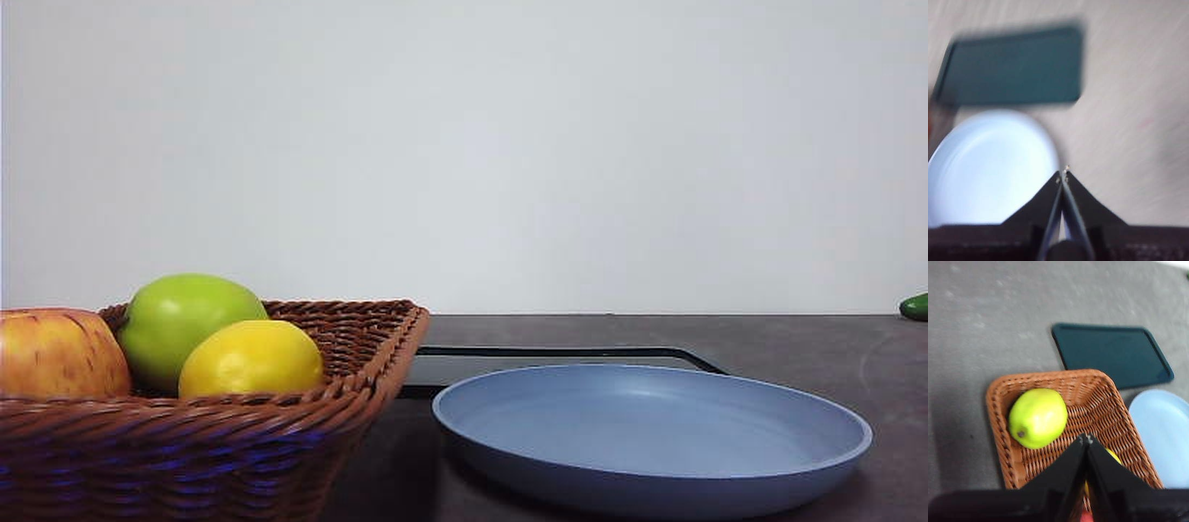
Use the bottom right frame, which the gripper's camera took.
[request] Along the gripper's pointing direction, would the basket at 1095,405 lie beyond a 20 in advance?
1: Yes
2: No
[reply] 2
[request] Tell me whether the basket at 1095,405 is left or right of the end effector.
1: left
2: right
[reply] 2
